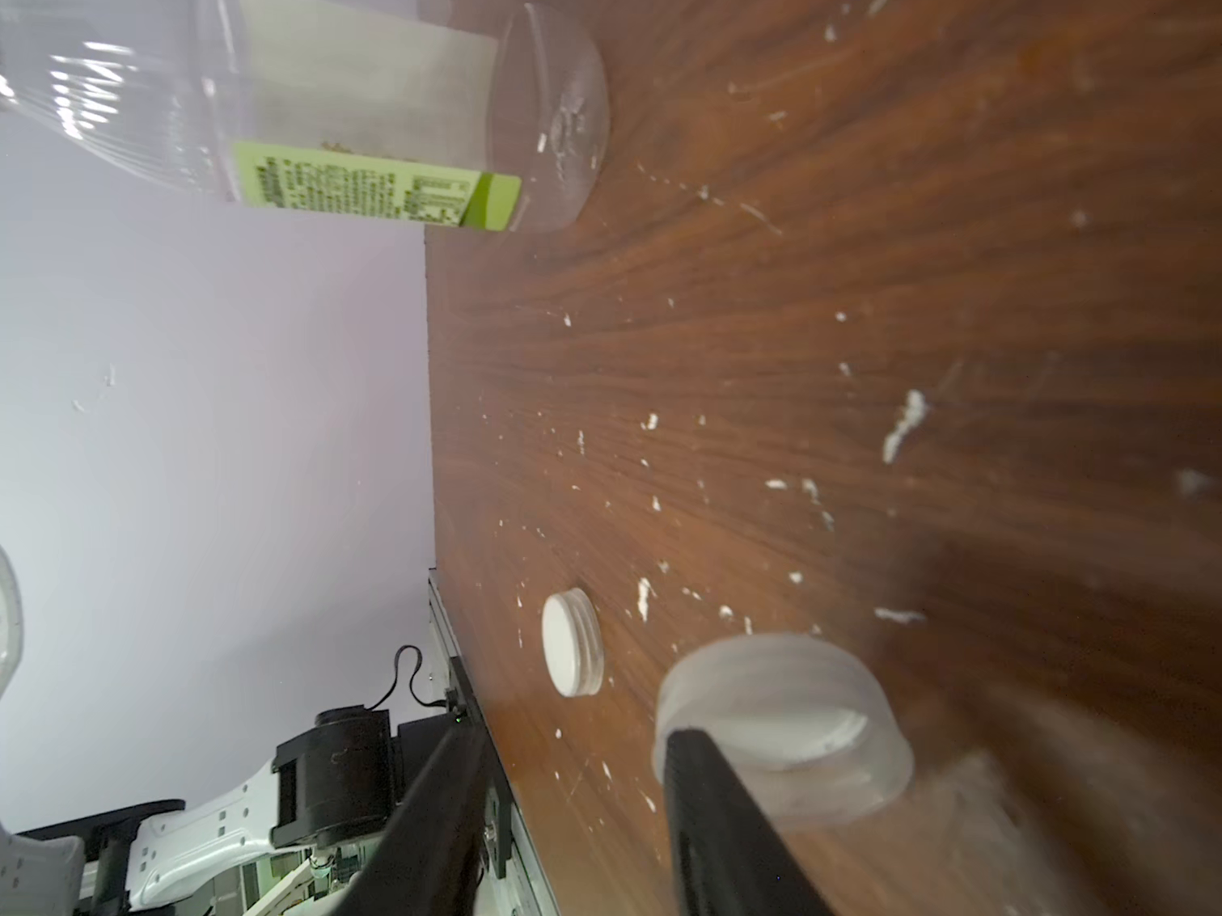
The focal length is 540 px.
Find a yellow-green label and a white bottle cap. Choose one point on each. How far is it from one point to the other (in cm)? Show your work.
Yellow-green label: pixel (338, 182), depth ≈ 18.1 cm
White bottle cap: pixel (569, 626), depth ≈ 22.1 cm
Gap in the image plane ≈ 17.0 cm
Depth gap = 22.1 - 18.1 = 4.0 cm
Total distance = √(gap in the image plane² + depth gap²) = √(17.0² + 4.0²) = 17.5 cm
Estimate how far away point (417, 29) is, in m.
0.158
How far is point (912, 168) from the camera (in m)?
0.088
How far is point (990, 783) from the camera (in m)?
0.084
